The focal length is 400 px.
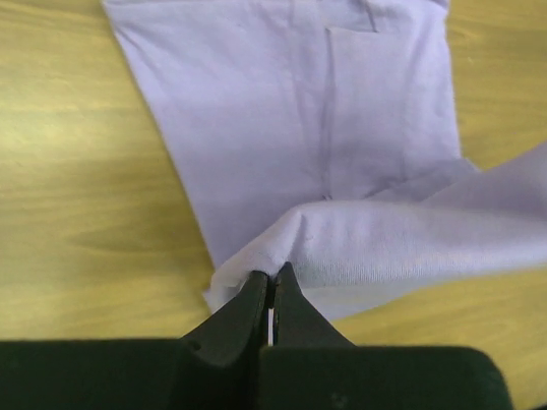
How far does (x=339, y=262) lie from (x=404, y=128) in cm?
20.9

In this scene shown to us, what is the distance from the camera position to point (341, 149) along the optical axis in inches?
12.17

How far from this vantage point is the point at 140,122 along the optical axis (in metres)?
0.260

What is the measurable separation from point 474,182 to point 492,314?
25.9 cm

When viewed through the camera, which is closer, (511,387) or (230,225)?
(230,225)

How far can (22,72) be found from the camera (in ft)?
0.773

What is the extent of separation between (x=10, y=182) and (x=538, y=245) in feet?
0.916

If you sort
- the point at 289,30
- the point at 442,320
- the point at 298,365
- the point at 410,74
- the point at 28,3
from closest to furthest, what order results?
the point at 298,365, the point at 28,3, the point at 289,30, the point at 410,74, the point at 442,320

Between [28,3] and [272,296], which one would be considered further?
[28,3]

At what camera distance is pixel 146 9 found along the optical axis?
252mm

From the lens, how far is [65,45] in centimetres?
24.1

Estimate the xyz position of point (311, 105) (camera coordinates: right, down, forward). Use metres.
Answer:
(0.028, -0.074, 0.297)

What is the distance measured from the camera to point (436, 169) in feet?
1.119

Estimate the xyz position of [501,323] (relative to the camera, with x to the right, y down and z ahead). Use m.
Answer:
(0.242, 0.125, 0.403)

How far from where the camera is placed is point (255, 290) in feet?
0.365

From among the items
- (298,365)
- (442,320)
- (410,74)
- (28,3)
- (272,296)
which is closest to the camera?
(298,365)

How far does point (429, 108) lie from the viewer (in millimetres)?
334

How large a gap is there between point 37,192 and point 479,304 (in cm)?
39.3

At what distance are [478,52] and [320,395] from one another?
39.4 centimetres

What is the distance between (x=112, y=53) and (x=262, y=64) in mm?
96

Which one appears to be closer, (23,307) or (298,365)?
(298,365)

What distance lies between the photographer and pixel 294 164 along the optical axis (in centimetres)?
29.7

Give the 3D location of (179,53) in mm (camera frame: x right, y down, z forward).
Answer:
(-60, -97, 262)
